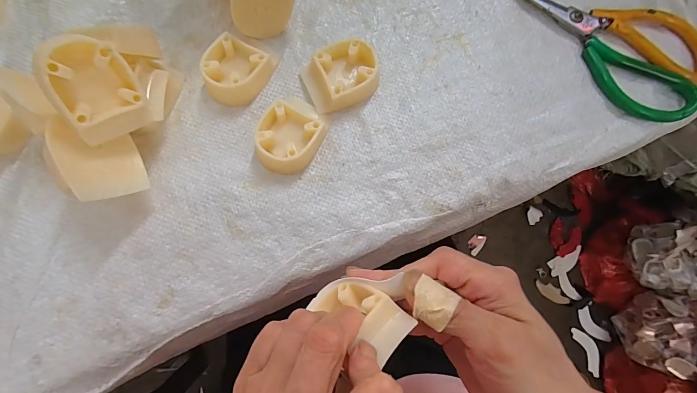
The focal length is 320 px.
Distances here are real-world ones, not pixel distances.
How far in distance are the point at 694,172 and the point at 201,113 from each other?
99.8 cm

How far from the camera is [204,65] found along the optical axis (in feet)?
0.839

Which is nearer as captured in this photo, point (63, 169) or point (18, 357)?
point (63, 169)

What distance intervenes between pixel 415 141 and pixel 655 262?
34.81 inches

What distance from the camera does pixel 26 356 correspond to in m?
0.226

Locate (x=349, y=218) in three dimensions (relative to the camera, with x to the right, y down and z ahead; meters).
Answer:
(0.001, 0.017, 0.255)

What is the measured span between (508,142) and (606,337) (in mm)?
993

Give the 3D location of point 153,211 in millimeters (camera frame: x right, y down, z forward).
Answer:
(-153, 12, 252)

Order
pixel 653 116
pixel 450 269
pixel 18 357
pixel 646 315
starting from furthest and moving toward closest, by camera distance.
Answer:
pixel 646 315 > pixel 653 116 > pixel 18 357 > pixel 450 269

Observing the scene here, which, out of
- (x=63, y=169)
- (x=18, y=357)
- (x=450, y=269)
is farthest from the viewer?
(x=18, y=357)

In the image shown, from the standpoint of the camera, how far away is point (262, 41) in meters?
0.285

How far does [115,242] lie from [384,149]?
0.222 metres

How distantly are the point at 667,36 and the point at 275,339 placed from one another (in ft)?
1.348

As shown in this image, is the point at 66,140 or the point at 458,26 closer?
the point at 66,140

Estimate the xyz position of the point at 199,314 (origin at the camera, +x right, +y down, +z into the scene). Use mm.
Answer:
(-111, 87, 239)

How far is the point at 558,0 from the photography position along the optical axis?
29.5 centimetres

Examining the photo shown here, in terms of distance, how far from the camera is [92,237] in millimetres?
244

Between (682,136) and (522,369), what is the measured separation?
2.826 feet

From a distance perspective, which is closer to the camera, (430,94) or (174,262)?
(174,262)

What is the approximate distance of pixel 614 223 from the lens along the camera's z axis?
92.7cm

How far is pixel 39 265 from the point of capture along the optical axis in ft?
0.772

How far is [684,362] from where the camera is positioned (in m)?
0.741

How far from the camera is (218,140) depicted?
26.7 cm
